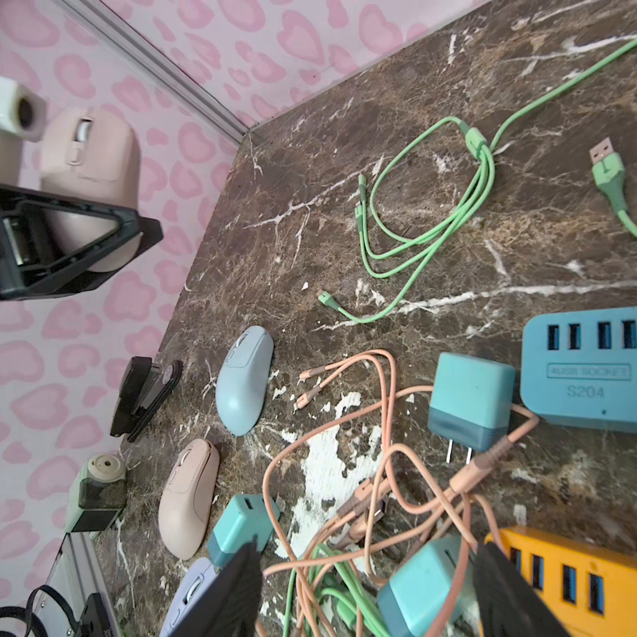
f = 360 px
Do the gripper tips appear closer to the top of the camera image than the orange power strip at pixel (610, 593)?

yes

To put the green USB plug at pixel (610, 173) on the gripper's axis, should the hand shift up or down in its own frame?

up

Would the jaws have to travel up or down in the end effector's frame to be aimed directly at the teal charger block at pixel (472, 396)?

down

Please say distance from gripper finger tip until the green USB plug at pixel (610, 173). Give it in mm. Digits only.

228

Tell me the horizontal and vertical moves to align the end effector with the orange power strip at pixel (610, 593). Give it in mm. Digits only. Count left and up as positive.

[-95, -63]

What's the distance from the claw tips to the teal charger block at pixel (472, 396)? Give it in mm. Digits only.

123

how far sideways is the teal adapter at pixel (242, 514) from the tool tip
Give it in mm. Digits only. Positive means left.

98

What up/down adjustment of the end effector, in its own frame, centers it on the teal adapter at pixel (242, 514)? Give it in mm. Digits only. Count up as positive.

-168

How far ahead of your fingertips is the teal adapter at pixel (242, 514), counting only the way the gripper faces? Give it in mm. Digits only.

126

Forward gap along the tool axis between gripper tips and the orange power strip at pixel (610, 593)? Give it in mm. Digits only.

18

